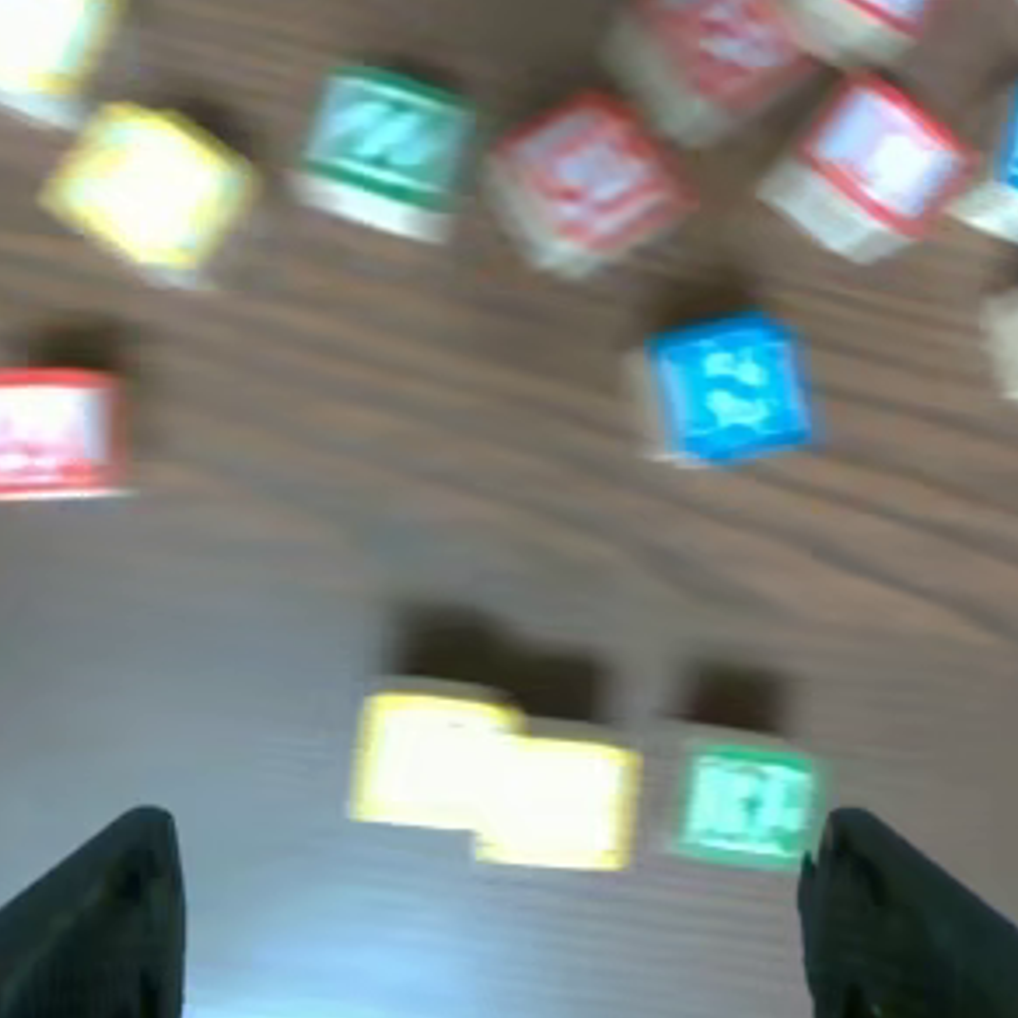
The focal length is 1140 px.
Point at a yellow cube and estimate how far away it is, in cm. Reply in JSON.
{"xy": [145, 187], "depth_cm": 26.6}
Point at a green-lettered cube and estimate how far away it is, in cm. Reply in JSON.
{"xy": [386, 145], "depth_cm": 27.2}
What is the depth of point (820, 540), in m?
0.31
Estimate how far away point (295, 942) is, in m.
0.29
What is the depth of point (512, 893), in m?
0.30
